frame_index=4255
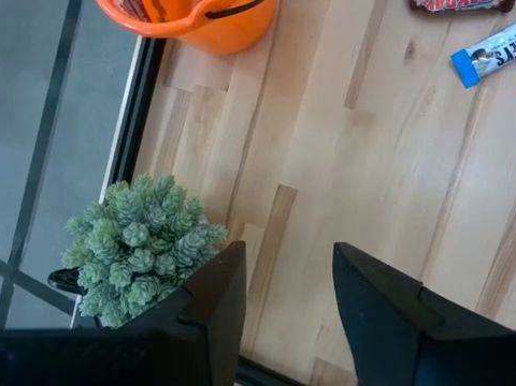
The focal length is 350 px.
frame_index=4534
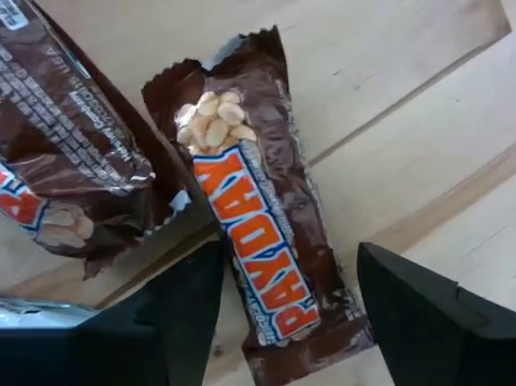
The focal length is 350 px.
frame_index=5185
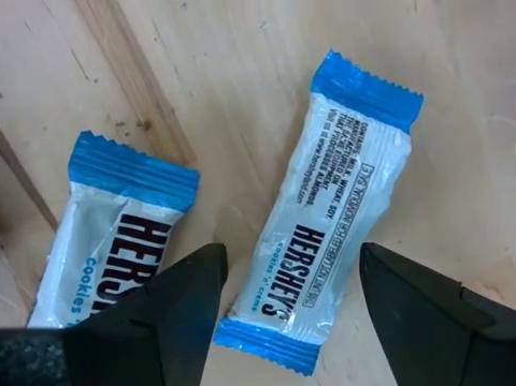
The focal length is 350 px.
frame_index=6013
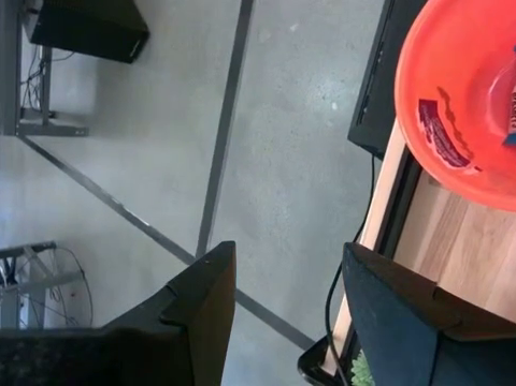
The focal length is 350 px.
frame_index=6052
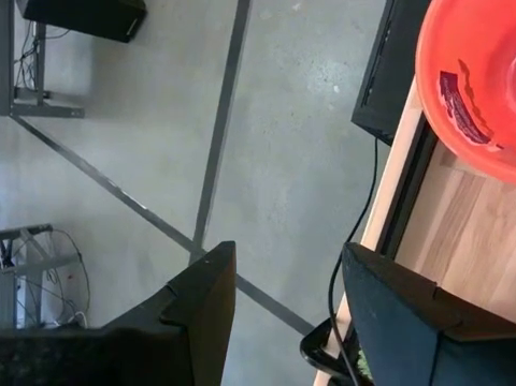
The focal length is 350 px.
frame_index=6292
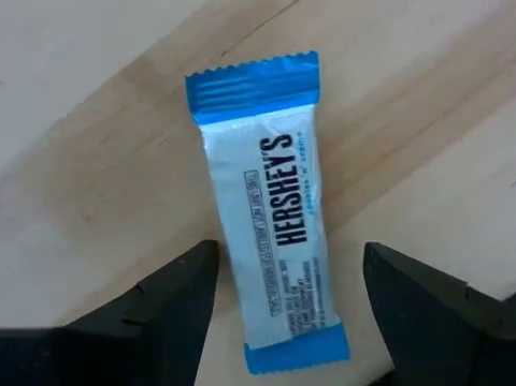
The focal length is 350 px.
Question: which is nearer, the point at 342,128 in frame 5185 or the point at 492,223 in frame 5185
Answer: point at 342,128 in frame 5185

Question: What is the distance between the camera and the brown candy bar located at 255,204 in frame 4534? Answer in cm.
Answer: 8.8

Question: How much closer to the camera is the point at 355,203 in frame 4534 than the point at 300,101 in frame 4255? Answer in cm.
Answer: 26.1

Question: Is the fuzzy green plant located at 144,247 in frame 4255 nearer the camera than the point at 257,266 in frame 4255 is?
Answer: yes

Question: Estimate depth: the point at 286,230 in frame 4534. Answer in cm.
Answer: 9.1

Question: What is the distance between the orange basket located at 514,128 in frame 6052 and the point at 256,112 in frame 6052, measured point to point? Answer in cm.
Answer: 131.3

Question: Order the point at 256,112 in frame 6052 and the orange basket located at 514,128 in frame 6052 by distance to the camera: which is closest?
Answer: orange basket located at 514,128 in frame 6052

